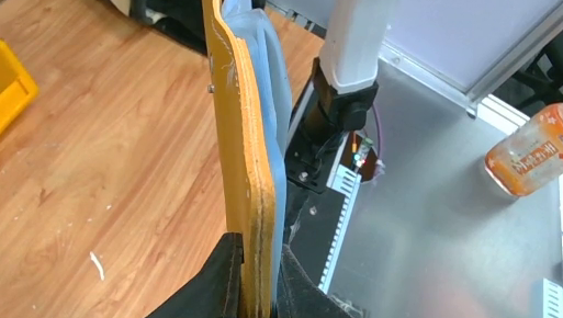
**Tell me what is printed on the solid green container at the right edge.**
The container at the right edge isn't green; it is orange and clear or whitish, with lettering that is hard to read.

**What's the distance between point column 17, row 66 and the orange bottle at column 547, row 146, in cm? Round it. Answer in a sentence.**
The actual distance between point column 17, row 66 and the orange bottle at column 547, row 146 is close to 73 centimeters.

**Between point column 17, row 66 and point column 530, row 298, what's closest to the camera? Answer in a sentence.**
Between point column 17, row 66 and point column 530, row 298, the one that comes first in depth is point column 17, row 66.

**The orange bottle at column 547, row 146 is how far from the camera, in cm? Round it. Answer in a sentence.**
Along the camera's viewing axis, the orange bottle at column 547, row 146 is 73 centimeters out.

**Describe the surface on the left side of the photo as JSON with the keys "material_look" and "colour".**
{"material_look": "wood grain", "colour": "light brown"}

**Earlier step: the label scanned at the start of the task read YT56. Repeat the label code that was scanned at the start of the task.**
YT56

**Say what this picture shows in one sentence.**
Dark gripper fingers hold an upright item with an orange-yellow side and a light blue side, above a wood-look surface and a grey surface with a white and black device and an orange container.

